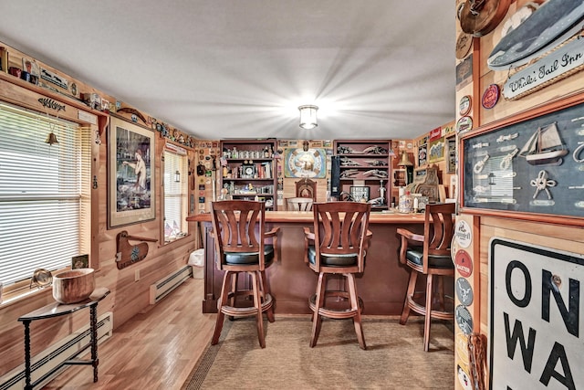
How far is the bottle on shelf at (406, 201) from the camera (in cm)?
319.7
